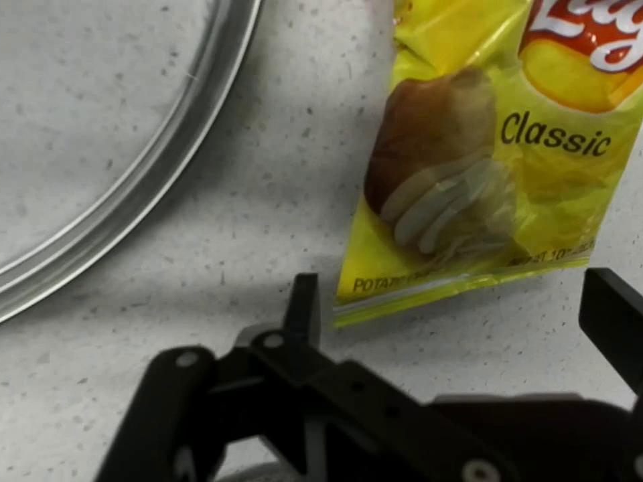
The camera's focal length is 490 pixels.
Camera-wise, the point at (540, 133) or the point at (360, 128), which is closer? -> The point at (540, 133)
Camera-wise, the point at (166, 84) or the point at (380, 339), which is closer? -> The point at (166, 84)
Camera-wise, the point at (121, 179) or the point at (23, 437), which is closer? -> The point at (121, 179)
